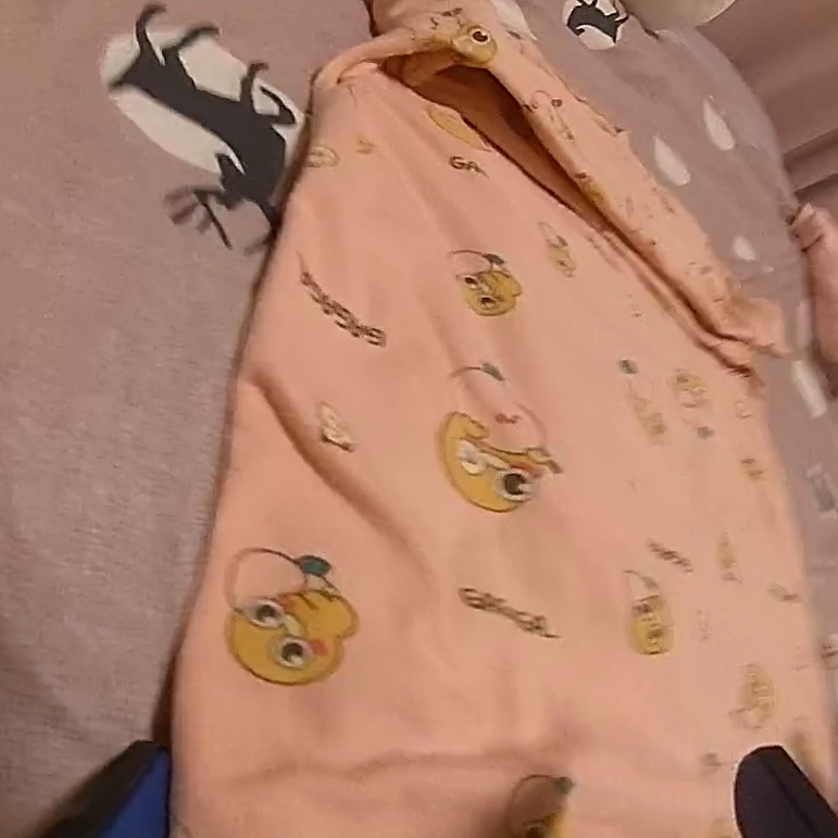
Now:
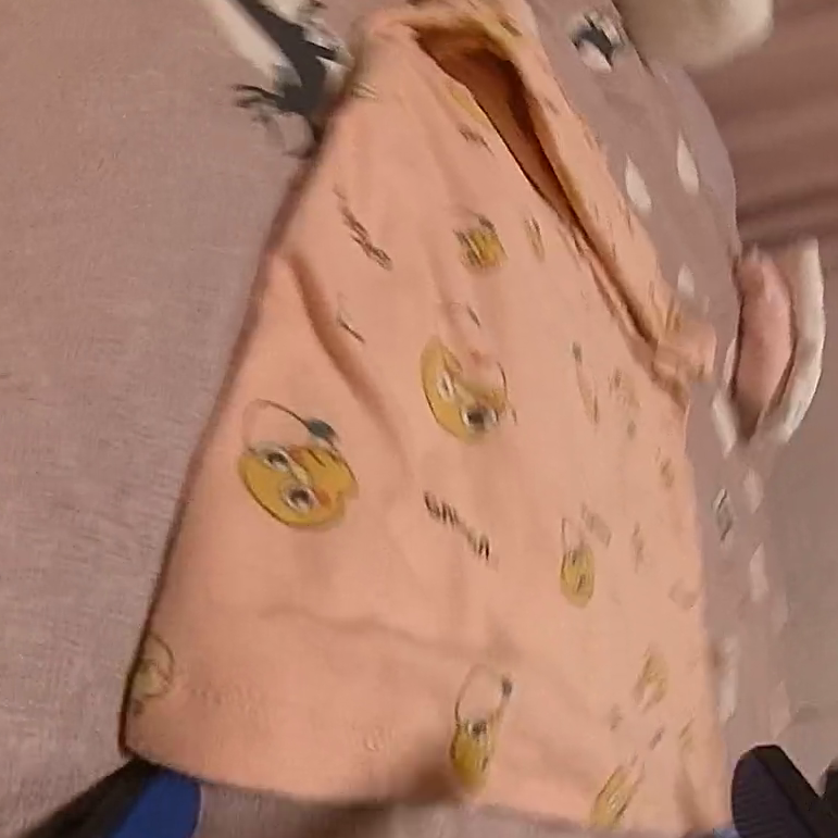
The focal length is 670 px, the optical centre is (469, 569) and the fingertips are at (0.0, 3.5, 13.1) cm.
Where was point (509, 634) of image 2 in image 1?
[573, 714]
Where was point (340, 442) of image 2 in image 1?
[336, 574]
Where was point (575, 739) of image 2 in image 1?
[661, 803]
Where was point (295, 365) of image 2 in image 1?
[278, 499]
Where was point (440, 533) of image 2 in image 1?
[482, 627]
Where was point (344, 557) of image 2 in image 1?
[350, 700]
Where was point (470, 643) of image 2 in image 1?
[524, 740]
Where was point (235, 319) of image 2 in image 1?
[206, 467]
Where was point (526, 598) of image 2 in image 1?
[591, 668]
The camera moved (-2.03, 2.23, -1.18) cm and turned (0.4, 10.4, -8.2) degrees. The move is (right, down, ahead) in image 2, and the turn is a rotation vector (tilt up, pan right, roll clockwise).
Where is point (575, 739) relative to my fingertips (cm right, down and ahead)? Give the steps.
Match in image 1: (661, 803)
Lens distortion: too large to triangulate
Depth ≈ 21.6 cm
Right of the camera ≈ 3.5 cm
Down from the camera ≈ 5.7 cm
Offset = (right, down, depth) - fingertips = (3.5, 5.7, 21.6) - (0.0, 3.5, 13.1) = (3.5, 2.2, 8.5) cm
Between the fingers? no
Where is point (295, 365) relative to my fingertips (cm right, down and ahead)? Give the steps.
Match in image 1: (278, 499)
Lens distortion: small
Without the rotation = (278, 499) rotated by (-0.4, -10.4, 8.2) degrees = (151, 461)
Disparity in x = 151 - 295 = -144 px
Pixels from centre = 151 - 469 = -318 px
Depth = (focal length × move right - pixels from centre × move ahead) / disparity = (670 × (-2.03) - (-318) × (-1.18)) / (-144) = (-1360.1 - 375.24) / (-144) = -1735.34 / (-144) = 12.1 cm
Right of the camera ≈ -3.3 cm
Down from the camera ≈ -3.9 cm
Offset = (right, down, depth) - fingertips = (-3.3, -3.9, 12.1) - (0.0, 3.5, 13.1) = (-3.3, -7.4, -1.0) cm
Between the fingers? no
